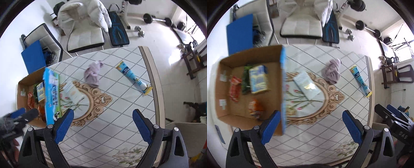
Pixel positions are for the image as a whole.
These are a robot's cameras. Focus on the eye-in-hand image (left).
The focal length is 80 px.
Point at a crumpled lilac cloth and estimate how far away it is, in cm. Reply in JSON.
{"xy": [93, 73], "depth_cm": 30.5}
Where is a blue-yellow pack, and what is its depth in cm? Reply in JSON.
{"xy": [40, 92], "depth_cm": 31.1}
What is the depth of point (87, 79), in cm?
31.4
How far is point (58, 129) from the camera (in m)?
0.069
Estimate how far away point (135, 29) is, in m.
1.127
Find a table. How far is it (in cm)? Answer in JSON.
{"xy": [150, 72], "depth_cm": 31.7}
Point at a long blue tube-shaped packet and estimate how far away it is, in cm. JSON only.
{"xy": [133, 78], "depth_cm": 29.8}
